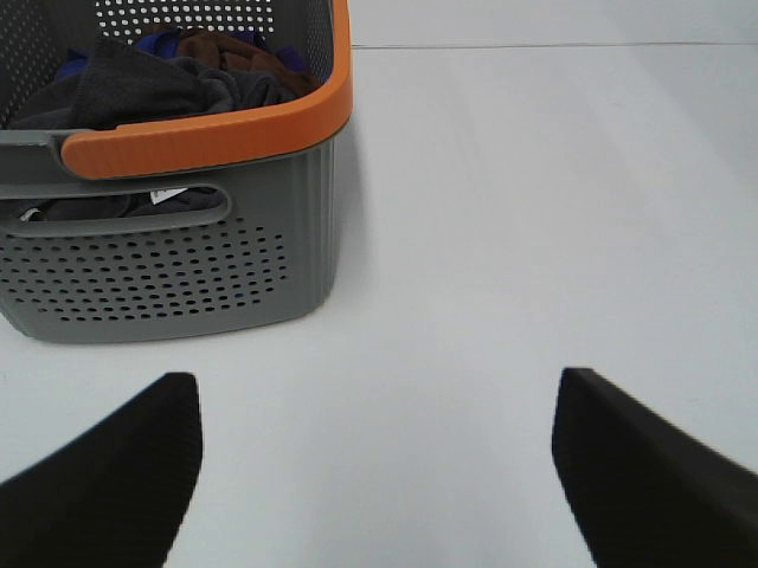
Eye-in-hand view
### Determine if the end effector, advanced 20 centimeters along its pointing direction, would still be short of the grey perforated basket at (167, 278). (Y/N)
Y

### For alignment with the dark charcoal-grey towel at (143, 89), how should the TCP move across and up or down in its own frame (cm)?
15.6 centimeters to the left and 3.7 centimeters up

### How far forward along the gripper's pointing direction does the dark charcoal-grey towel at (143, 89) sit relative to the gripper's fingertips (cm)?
approximately 32.1 centimeters

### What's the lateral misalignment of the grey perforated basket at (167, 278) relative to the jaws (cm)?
12.6 centimeters to the left

